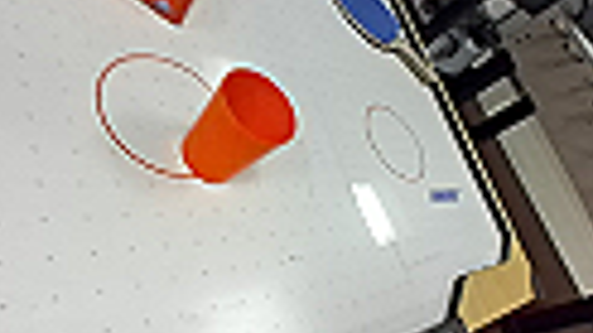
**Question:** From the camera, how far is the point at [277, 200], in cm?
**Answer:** 43.5

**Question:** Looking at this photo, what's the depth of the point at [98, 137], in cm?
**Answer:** 35.0

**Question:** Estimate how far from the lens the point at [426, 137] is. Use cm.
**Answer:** 70.4

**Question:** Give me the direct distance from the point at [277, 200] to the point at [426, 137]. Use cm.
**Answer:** 36.4

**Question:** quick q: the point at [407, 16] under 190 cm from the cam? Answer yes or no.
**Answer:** Yes.

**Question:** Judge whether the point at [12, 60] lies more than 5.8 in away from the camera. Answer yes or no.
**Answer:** Yes.

